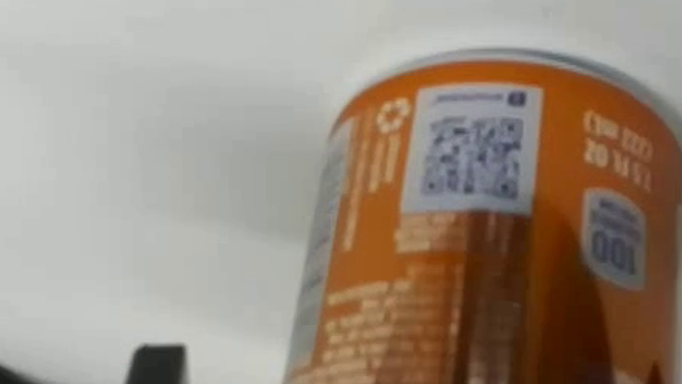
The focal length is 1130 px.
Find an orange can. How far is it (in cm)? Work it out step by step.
Location: (477, 329)
Opposite edges: (292, 338), (678, 355)
Size in the image = sqrt((678 - 292)^2 + (355 - 338)^2) = 386 px
Real size: about 5.4 cm
Distance = focal length * real size / size in the image = 1130 * 5.4 / 386 = 15.8 cm
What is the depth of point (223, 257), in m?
0.238
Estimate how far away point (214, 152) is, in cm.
20.4
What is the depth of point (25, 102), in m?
0.201
